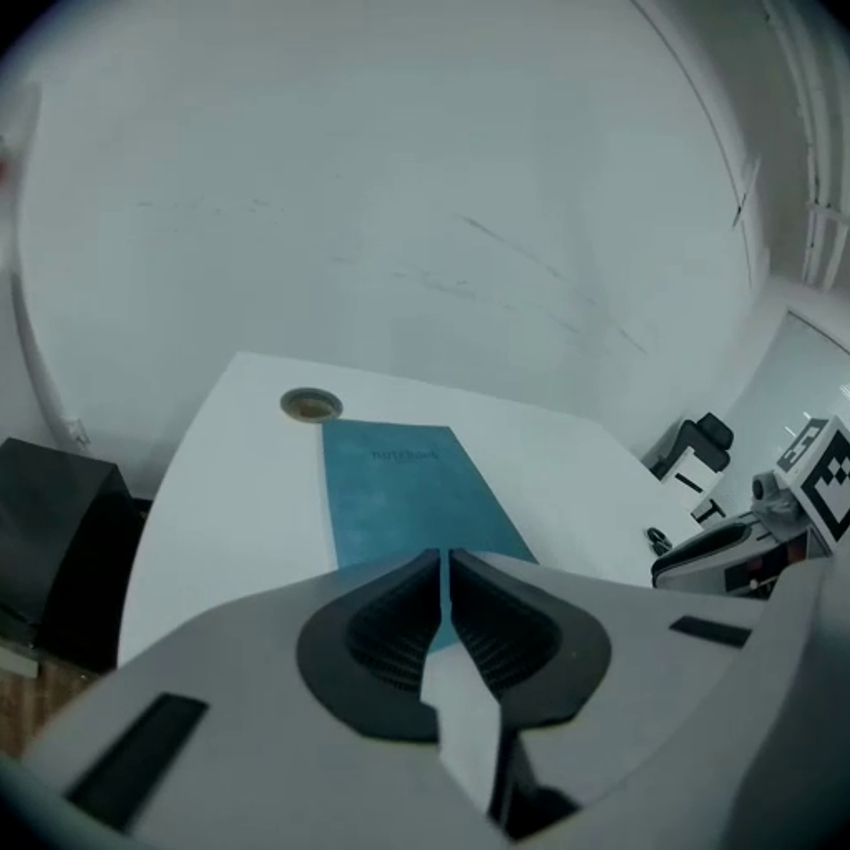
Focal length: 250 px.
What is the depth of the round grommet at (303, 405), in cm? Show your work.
True size ≈ 6.5 cm
Opposite edges: (281, 405), (341, 405)
Apparent size = 341 - 281 = 60 px
Distance = focal length × true size / apparent size = 250 × 6.5 / 60 = 27.1 cm
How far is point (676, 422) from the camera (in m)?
1.51
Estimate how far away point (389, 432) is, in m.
0.26
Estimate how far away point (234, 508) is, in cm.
13.5
